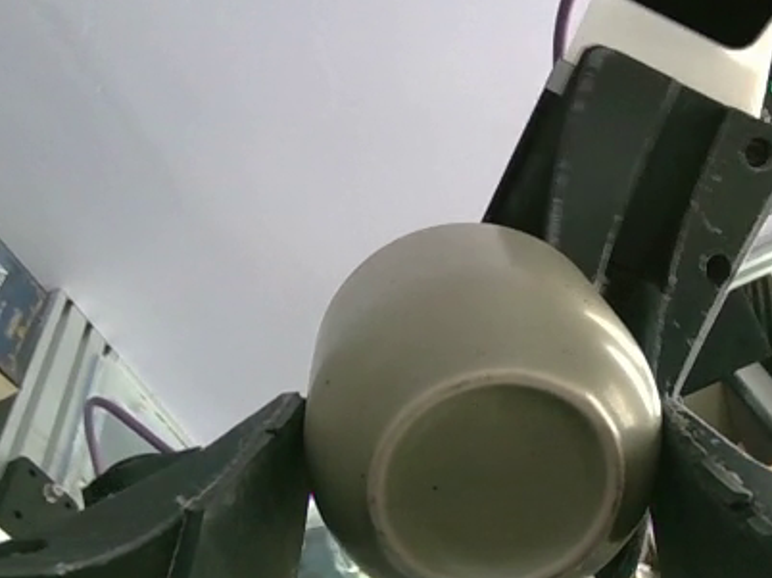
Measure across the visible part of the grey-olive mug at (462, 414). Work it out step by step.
Actual size ≈ 5.6 cm
Endpoints: (310, 389), (658, 447)
Size in pixels = √((658 − 310)² + (447 − 389)²) = 353 px
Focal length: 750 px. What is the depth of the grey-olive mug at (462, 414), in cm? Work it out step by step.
Distance = focal length × actual size ÷ size in pixels = 750 × 5.6 ÷ 353 = 11.9 cm
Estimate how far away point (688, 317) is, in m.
0.177
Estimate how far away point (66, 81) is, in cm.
59.4
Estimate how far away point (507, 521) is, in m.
0.115
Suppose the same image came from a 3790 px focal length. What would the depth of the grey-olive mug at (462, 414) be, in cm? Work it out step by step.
Distance = focal length × actual size ÷ size in pixels = 3790 × 5.6 ÷ 353 = 60.1 cm
